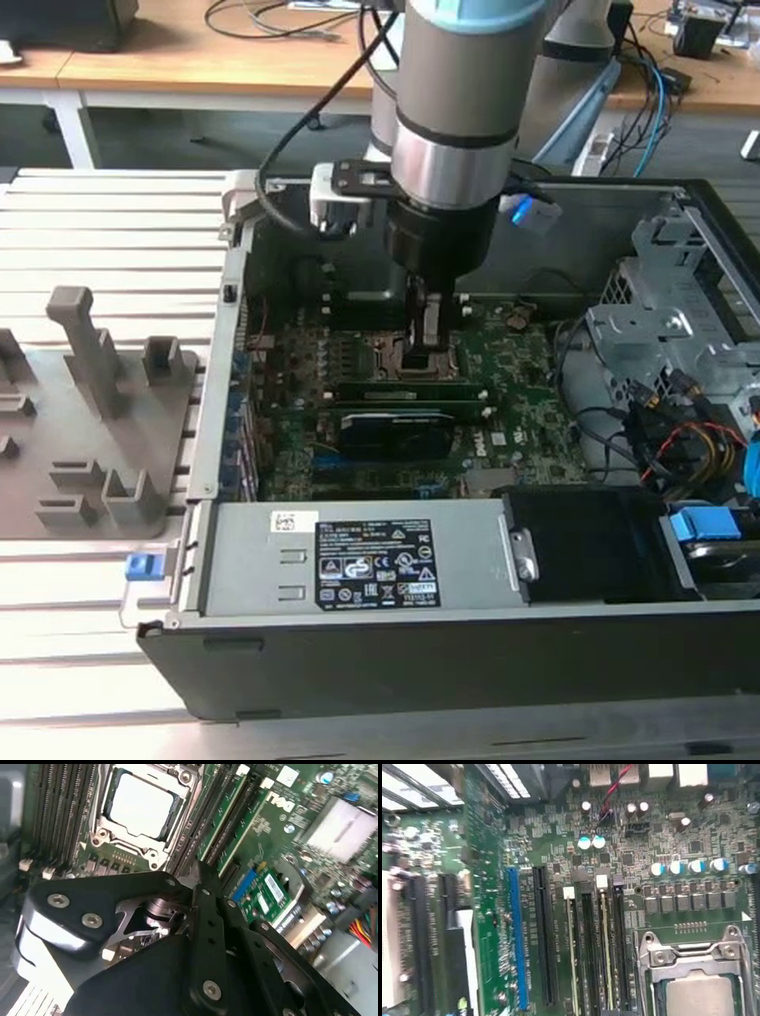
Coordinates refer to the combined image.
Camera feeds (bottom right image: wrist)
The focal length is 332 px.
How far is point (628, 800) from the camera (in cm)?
21.8
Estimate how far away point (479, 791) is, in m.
0.164
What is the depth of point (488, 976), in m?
0.158
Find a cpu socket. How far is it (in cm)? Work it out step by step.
Pixel: (698, 989)
Endpoints: (640, 1001), (754, 992)
Size in the image = sqrt((754 - 640)^2 + (1001 - 992)^2) = 114 px
Actual size: about 7.5 cm
Distance = focal length * actual size / size in the image = 332 * 7.5 / 114 = 21.8 cm
